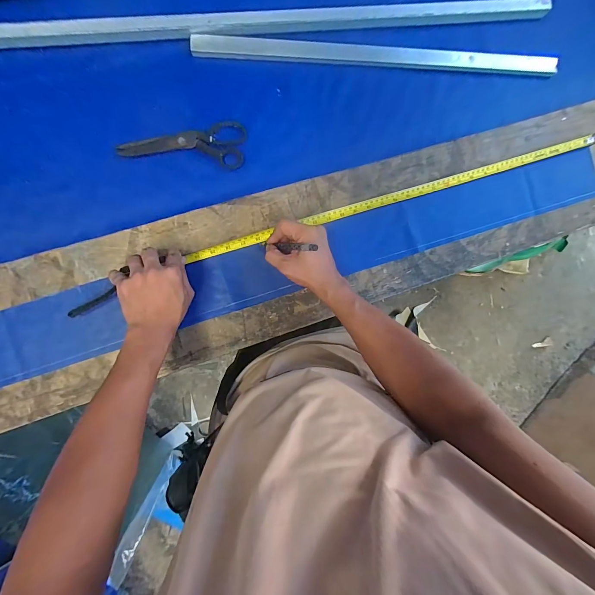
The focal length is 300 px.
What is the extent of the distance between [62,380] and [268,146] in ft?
1.63

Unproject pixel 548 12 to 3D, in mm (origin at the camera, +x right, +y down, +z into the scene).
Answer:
(462, -525, 549)

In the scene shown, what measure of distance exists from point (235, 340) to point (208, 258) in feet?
0.47

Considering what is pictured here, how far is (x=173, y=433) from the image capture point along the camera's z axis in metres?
1.33

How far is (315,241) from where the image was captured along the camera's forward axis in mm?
418

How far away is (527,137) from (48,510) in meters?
0.87

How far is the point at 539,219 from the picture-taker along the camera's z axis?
0.57 m

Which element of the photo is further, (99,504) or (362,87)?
(362,87)

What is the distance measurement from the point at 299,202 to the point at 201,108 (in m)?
0.22

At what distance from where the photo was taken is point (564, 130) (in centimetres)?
57.5

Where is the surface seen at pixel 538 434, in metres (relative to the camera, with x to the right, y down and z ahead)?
(1.176, 0.669, 1.454)

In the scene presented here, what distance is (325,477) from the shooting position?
0.832 feet

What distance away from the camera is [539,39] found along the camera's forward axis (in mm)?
556

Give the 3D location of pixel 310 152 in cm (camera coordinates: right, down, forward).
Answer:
(2.2, -25.0, 51.4)

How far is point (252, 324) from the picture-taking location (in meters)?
0.50

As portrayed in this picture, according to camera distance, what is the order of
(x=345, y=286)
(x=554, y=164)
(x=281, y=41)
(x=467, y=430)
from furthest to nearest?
(x=554, y=164) > (x=281, y=41) > (x=345, y=286) > (x=467, y=430)

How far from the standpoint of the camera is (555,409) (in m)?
1.42

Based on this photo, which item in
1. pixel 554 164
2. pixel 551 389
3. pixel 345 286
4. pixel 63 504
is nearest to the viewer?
pixel 63 504

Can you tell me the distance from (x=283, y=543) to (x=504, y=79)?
2.581ft

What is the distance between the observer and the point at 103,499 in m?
0.27

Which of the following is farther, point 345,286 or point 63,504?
point 345,286

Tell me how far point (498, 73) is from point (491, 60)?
2.6cm
